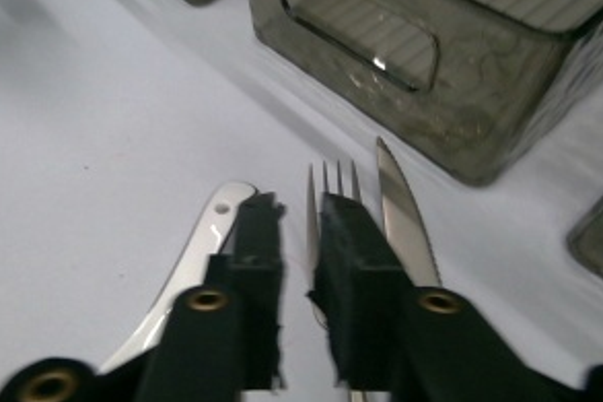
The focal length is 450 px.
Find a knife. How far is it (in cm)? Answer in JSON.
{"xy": [406, 233], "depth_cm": 17.5}
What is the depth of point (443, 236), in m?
0.17
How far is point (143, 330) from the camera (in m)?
0.17
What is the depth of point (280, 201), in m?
0.19
